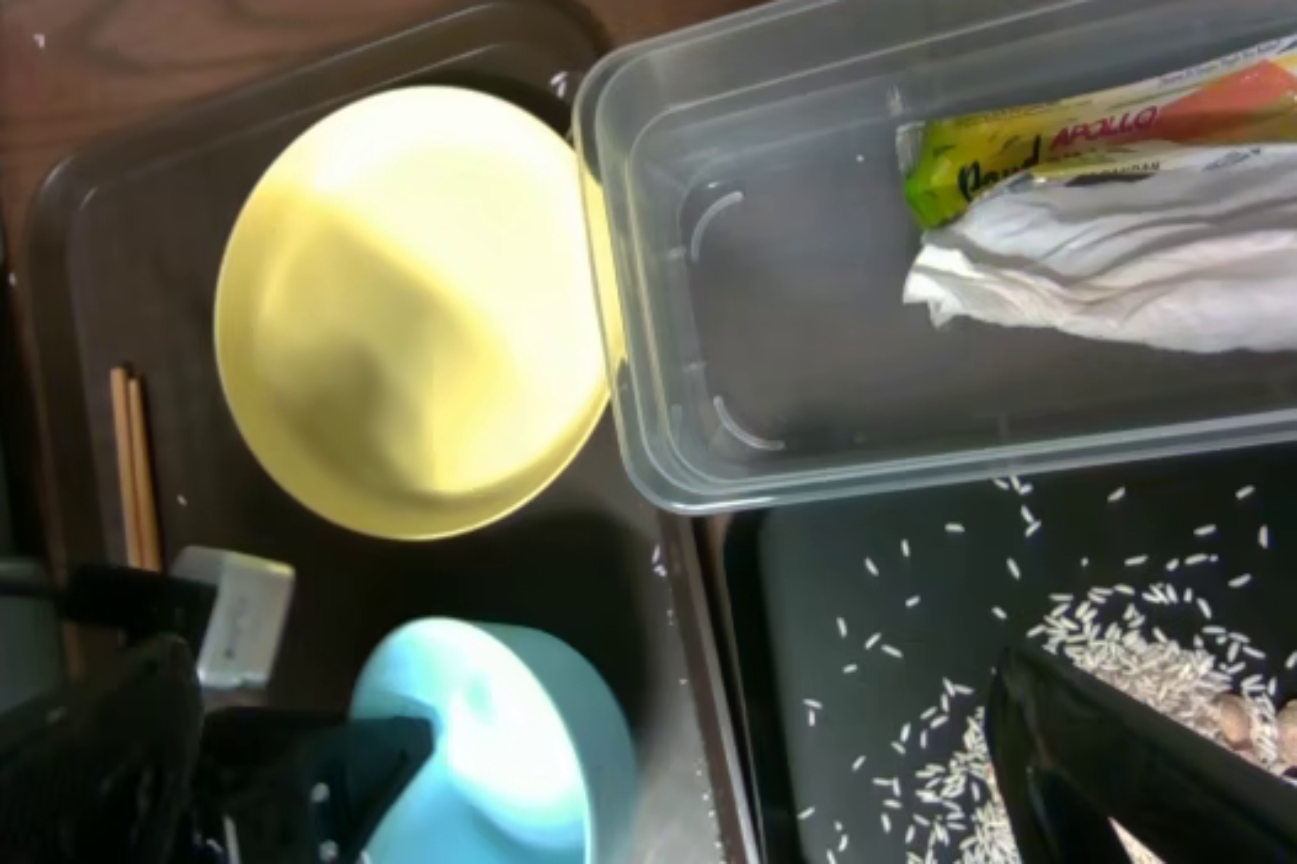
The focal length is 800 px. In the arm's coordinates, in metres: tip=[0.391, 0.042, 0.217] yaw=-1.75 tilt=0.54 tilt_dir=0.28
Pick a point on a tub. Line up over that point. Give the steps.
Tub: pixel (791, 400)
Going straight down, the gripper lands at: (735, 539)
Gap right in the picture ≈ 0.022 m
Gap up in the picture ≈ 0.054 m
Picture right, in the arm's axes = (cos(yaw), sin(yaw)) = (cos(-1.75), sin(-1.75)) = (-0.178, -0.984)
Picture up, in the arm's axes = (-sin(yaw), cos(yaw)) = (0.984, -0.178)
Move = gap right × picture right + gap up × picture up = 0.022 × (-0.178, -0.984) + 0.054 × (0.984, -0.178) = (0.049, -0.031) m
Target = tip + move = (0.391, 0.042) + (0.049, -0.031) = (0.440, 0.011) m
Distance to move = √(0.049² + (-0.031)²) = 0.058 m
Lined up before moving (within 0.02 m)? 0.058 ≥ 0.02, so no
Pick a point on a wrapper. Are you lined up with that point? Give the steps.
Wrapper: pixel (1106, 114)
Going straight down, the gripper lands at: (735, 539)
Gap right in the picture ≈ 0.123 m
Gap up in the picture ≈ 0.144 m
Picture right, in the arm's axes = (cos(yaw), sin(yaw)) = (cos(-1.75), sin(-1.75)) = (-0.178, -0.984)
Picture up, in the arm's axes = (-sin(yaw), cos(yaw)) = (0.984, -0.178)
Move = gap right × picture right + gap up × picture up = 0.123 × (-0.178, -0.984) + 0.144 × (0.984, -0.178) = (0.120, -0.147) m
Target = tip + move = (0.391, 0.042) + (0.120, -0.147) = (0.511, -0.105) m
Distance to move = √(0.120² + (-0.147)²) = 0.190 m
Lined up (within 0.02 m)? 0.190 ≥ 0.02, so no
